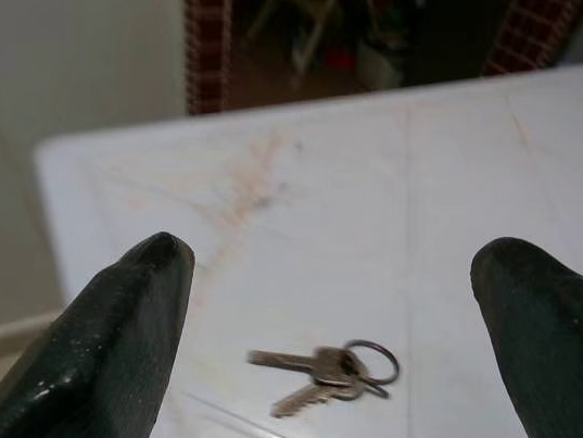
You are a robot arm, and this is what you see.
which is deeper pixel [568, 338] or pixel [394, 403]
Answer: Pixel [394, 403].
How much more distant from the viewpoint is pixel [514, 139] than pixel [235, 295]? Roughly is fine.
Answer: 7 inches.
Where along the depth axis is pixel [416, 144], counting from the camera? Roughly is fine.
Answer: 15 inches.
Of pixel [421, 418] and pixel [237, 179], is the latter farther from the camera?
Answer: Yes.
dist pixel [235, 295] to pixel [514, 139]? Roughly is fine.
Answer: 13 inches.
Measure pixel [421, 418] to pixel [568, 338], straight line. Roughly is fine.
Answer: 6 inches.
